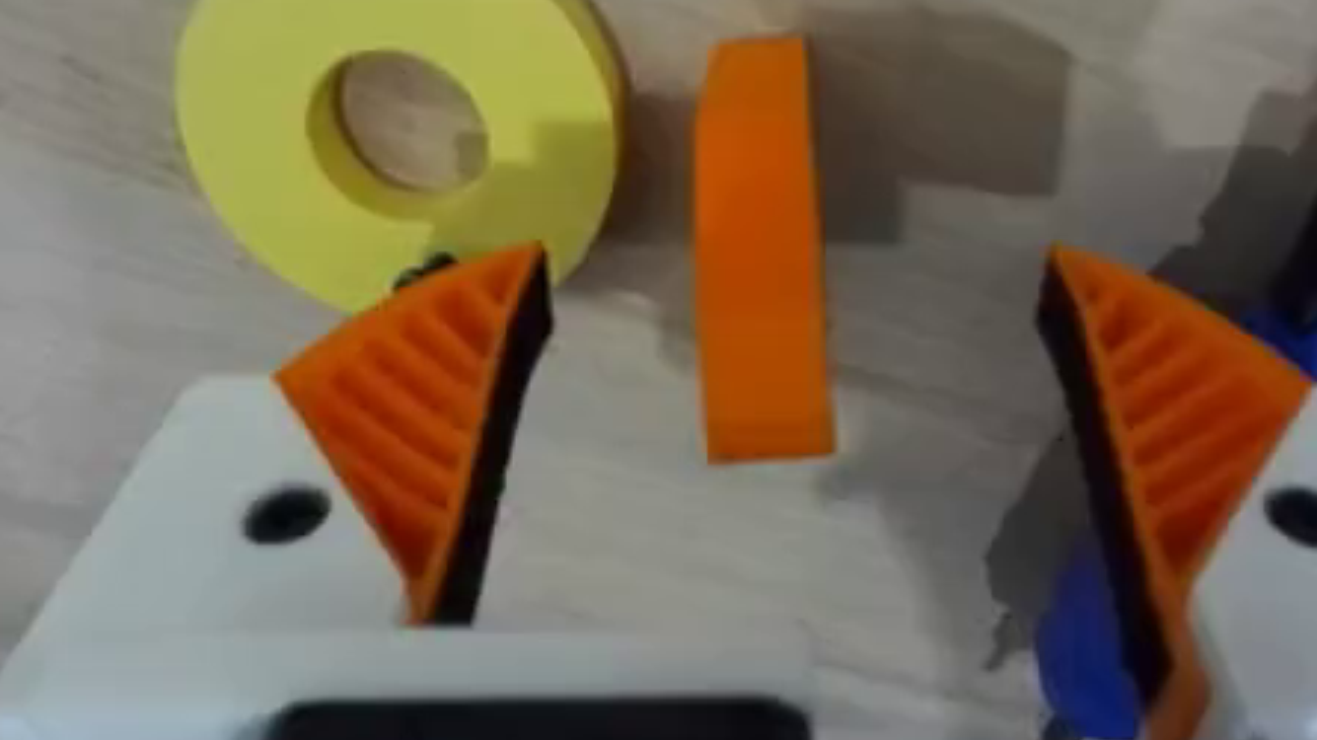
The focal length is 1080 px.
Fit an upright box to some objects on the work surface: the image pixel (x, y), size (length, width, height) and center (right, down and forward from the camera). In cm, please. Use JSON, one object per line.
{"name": "orange block", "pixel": [756, 241], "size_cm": [4.2, 2.0, 8.9], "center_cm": [1.8, -3.0, 19.1]}

